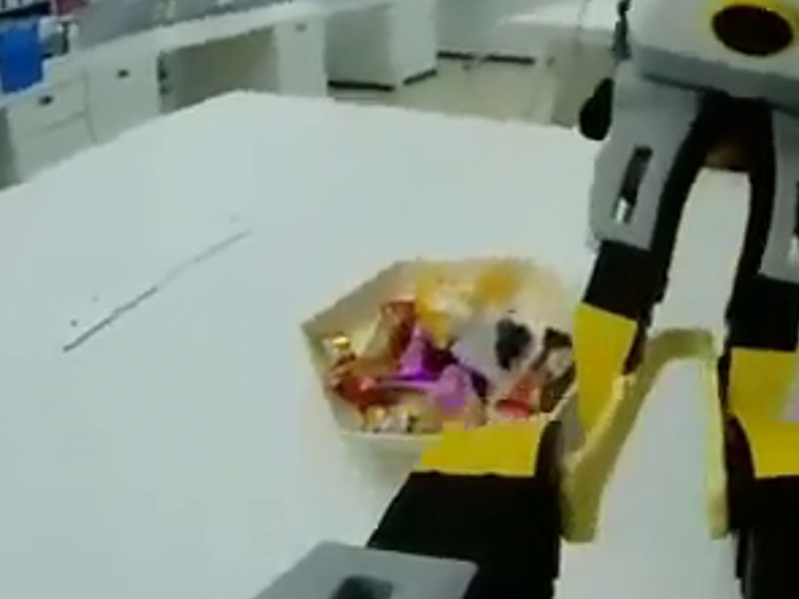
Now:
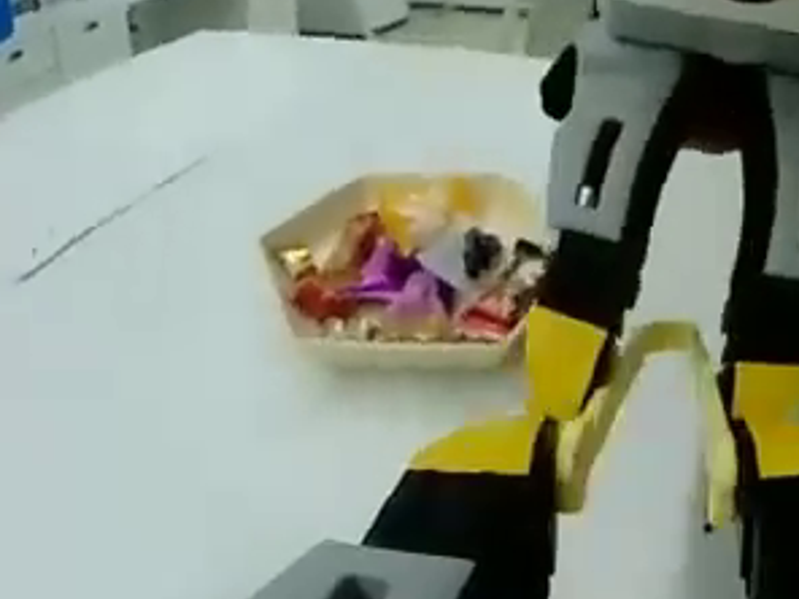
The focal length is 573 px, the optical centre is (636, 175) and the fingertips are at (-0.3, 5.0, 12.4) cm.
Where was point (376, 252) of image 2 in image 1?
[412, 342]
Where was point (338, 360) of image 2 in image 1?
[380, 449]
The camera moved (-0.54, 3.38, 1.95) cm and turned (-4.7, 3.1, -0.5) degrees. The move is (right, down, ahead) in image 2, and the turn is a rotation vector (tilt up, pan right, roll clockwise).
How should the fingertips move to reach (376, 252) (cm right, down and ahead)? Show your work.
Match in image 1: (412, 342)
Lens distortion: too large to triangulate
Estimated depth ≈ 33.8 cm
Right of the camera ≈ -16.7 cm
Down from the camera ≈ 4.9 cm
Offset = (right, down, depth) - fingertips = (-16.7, 4.9, 33.8) - (-0.3, 5.0, 12.4) = (-16.4, -0.1, 21.4) cm
Between the fingers? no
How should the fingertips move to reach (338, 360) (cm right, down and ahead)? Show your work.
Match in image 1: (380, 449)
Lens distortion: too large to triangulate
Estimated depth ≈ 25.9 cm
Right of the camera ≈ -15.6 cm
Down from the camera ≈ 9.7 cm
Offset = (right, down, depth) - fingertips = (-15.6, 9.7, 25.9) - (-0.3, 5.0, 12.4) = (-15.3, 4.7, 13.5) cm
Between the fingers? no
